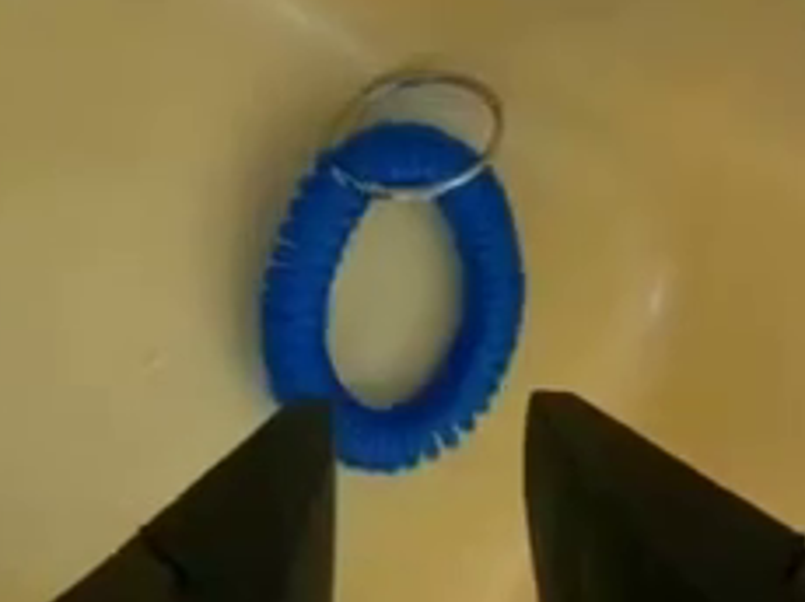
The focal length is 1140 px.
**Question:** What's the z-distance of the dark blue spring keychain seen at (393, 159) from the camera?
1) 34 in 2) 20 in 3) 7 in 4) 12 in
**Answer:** 3

